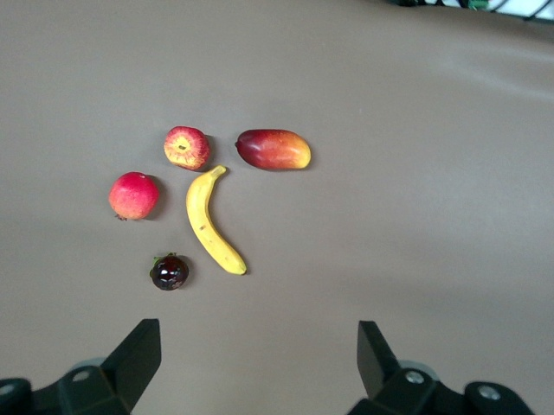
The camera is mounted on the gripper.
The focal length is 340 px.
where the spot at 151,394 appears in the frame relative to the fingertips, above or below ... below
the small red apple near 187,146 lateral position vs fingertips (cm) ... 13.7 left
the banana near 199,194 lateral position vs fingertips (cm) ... 12.5 left
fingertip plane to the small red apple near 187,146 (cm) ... 38.1
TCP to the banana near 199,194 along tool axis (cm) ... 40.5
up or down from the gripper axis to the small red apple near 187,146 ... up
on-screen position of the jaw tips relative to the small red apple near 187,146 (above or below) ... below
